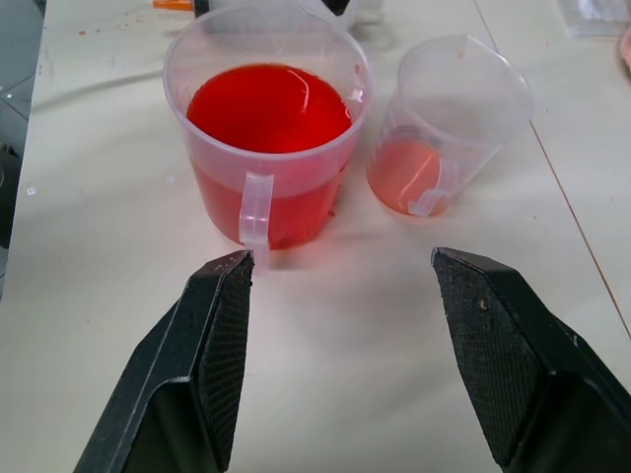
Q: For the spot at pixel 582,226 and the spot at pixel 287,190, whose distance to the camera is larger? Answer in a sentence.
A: Of the pair the spot at pixel 582,226 and the spot at pixel 287,190, the one farther out is the spot at pixel 582,226.
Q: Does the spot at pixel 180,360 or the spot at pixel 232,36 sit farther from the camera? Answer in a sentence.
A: Between the spot at pixel 180,360 and the spot at pixel 232,36, the greater distance from the camera belongs to the spot at pixel 232,36.
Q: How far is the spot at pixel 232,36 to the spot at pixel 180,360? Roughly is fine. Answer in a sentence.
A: The spot at pixel 232,36 and the spot at pixel 180,360 are 18 cm apart.
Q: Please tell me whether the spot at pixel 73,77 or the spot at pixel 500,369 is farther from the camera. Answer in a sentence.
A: Of the two, the spot at pixel 73,77 and the spot at pixel 500,369, the farther is the spot at pixel 73,77.
